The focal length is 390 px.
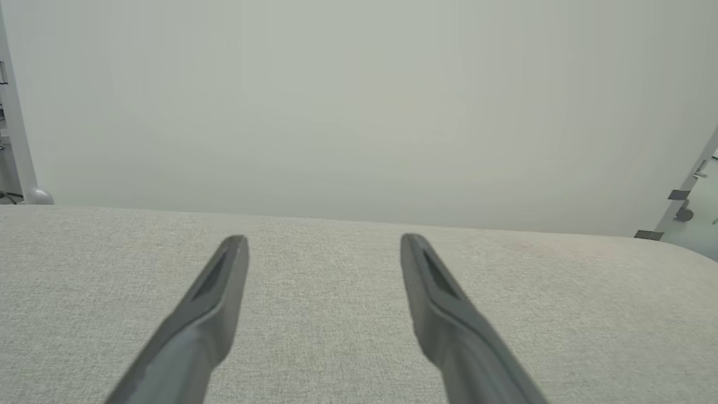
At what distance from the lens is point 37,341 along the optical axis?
222 mm

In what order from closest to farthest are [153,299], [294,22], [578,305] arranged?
[153,299] < [578,305] < [294,22]

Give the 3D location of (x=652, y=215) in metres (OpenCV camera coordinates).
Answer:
(0.581, 0.029, 0.827)

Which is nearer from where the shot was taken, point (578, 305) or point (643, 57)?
point (578, 305)

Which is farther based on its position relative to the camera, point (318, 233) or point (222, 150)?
point (222, 150)

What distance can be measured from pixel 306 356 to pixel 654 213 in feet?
2.76

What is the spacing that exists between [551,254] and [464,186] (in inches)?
10.12

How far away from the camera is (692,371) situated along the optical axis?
335 millimetres

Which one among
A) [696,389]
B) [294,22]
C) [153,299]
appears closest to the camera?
[153,299]

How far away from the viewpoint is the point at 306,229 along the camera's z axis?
17.21 inches

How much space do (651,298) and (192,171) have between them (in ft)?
2.13

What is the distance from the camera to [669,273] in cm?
51.5

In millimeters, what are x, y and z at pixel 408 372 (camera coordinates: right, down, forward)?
(34, 118, 267)

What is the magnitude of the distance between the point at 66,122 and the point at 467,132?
0.66 meters

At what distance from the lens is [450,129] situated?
0.68 metres

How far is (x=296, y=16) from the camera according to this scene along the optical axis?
56.1 cm

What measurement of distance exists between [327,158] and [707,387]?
53.0 cm

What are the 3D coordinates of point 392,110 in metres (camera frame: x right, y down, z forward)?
(0.052, -0.149, 0.647)

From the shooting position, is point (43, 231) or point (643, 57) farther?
point (643, 57)

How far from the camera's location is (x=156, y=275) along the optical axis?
0.991 ft

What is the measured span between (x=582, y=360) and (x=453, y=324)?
0.30 metres

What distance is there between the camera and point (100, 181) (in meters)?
0.62

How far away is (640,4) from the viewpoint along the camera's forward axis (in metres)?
0.63
